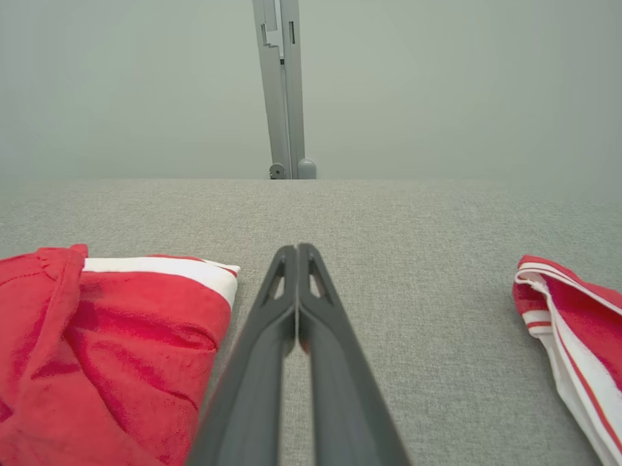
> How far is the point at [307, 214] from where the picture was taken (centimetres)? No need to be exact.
34 cm
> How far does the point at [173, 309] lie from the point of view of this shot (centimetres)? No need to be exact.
19 cm
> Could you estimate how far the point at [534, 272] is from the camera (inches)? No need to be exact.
9 in
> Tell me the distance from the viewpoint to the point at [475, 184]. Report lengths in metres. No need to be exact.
0.41 m
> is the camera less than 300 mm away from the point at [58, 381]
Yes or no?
yes
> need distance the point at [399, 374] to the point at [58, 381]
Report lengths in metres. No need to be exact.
0.18 m
